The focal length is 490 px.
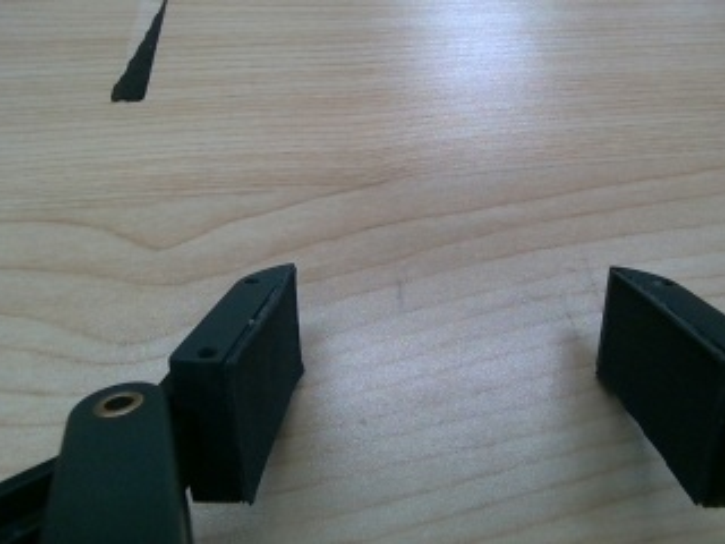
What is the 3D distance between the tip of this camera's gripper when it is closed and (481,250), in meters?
0.017

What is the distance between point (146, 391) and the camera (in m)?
0.068

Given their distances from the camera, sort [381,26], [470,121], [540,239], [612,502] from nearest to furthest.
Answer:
[612,502] < [540,239] < [470,121] < [381,26]

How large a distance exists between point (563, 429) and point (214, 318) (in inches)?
2.81

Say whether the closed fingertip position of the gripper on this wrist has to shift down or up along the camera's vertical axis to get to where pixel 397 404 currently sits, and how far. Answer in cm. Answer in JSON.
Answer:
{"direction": "down", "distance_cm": 2.1}

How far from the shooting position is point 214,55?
163mm

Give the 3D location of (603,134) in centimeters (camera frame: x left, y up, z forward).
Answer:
(-7.0, 4.0, 13.5)

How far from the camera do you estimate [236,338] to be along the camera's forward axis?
7.0 cm

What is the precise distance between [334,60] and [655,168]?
0.103 metres

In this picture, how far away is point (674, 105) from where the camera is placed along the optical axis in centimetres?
14.0

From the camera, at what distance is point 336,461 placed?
0.322ft

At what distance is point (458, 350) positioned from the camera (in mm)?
108

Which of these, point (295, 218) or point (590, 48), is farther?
point (590, 48)

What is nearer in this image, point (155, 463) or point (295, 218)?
point (155, 463)

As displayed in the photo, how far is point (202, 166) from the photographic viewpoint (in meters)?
0.139

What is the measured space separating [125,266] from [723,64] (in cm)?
18.7

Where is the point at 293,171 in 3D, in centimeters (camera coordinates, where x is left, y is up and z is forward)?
(1.8, 2.8, 13.6)

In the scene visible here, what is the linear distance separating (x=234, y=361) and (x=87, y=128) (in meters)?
0.117

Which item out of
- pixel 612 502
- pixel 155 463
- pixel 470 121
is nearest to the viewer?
pixel 155 463

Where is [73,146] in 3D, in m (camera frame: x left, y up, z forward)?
(0.082, 0.036, 0.146)

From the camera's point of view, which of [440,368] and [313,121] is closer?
[440,368]

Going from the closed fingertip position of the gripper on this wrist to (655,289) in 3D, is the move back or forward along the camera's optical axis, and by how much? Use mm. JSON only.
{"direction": "back", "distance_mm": 33}

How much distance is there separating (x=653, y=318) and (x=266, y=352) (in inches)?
2.41

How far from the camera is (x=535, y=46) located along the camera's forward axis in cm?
15.6

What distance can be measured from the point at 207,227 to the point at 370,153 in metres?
0.048

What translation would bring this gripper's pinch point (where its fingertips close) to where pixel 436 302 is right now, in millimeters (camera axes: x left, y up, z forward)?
(3, -1, 3)

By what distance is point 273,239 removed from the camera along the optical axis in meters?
0.126
